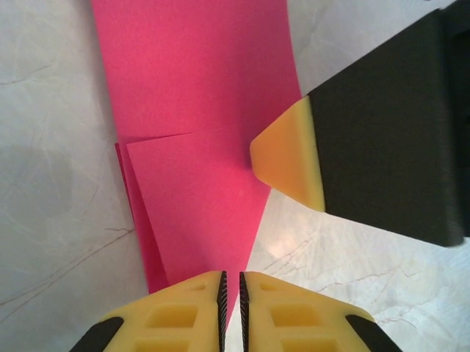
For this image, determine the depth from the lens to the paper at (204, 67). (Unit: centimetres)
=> roughly 11.1 centimeters
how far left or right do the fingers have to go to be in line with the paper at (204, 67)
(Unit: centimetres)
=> 1.1 centimeters left
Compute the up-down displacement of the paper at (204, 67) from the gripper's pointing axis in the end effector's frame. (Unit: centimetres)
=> 6.2 centimeters up
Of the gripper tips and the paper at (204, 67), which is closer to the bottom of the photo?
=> the gripper tips
